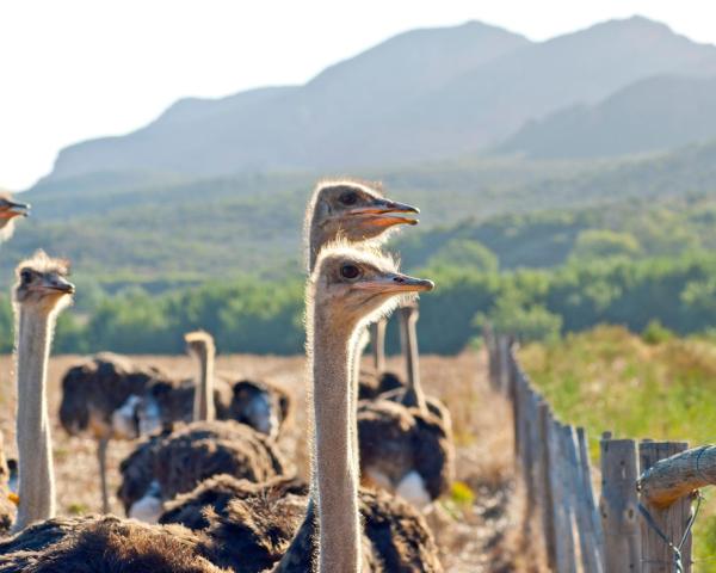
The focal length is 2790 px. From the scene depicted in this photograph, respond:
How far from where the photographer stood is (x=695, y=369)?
99.1 feet

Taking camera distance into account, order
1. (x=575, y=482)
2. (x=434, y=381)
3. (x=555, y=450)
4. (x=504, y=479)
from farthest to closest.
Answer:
(x=434, y=381) > (x=504, y=479) > (x=555, y=450) > (x=575, y=482)

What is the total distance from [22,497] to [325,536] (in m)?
3.34

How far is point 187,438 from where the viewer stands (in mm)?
13352

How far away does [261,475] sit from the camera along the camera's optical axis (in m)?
12.9

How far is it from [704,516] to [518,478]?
976 cm

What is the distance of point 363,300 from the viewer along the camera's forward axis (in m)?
7.44

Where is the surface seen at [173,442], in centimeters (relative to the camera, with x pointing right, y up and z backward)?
(-88, -74, -1334)

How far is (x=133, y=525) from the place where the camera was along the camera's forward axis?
7.93 m

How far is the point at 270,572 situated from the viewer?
26.0ft

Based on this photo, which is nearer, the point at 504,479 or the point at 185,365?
the point at 504,479

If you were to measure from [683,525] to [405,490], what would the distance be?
8.80m

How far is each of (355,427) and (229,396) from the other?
37.9 ft

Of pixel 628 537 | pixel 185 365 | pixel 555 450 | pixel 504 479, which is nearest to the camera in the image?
pixel 628 537

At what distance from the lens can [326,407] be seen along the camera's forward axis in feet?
24.2

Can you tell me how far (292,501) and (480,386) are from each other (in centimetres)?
3229

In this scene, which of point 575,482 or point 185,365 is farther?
point 185,365

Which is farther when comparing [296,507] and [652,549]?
[296,507]

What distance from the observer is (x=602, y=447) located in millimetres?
9727

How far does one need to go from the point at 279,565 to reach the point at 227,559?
0.90 m

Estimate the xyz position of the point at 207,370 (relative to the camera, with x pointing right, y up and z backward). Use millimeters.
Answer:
(-899, -501, -16609)

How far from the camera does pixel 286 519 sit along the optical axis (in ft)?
30.7

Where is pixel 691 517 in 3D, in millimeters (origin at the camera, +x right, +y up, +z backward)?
(872, -603, -7289)
